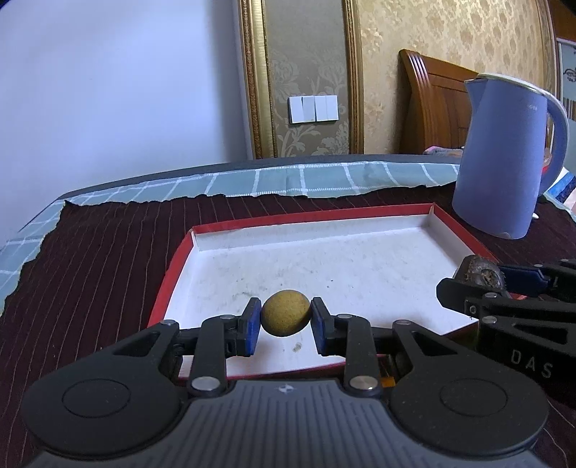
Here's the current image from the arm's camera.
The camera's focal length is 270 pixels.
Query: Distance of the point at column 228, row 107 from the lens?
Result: 32.0 inches
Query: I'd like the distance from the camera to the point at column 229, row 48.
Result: 27.8 inches
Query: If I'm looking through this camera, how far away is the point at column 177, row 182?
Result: 21.7 inches
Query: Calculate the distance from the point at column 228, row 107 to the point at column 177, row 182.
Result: 16.2 inches
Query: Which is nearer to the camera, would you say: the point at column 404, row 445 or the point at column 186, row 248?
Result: the point at column 404, row 445
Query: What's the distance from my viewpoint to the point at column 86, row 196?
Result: 22.4 inches
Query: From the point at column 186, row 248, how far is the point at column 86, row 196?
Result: 20.7 inches
